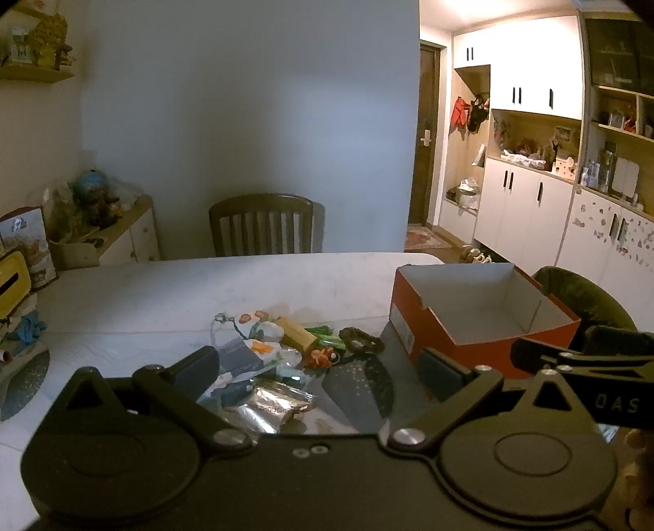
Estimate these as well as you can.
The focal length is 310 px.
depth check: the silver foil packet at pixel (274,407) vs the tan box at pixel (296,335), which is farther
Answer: tan box
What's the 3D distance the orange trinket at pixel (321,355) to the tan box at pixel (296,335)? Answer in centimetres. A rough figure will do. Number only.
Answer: 5
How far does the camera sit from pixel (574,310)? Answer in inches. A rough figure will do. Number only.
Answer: 25
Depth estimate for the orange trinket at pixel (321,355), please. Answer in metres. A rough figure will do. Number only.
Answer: 0.44
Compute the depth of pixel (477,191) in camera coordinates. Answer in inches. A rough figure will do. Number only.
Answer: 100
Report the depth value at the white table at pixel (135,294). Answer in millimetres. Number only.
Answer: 582
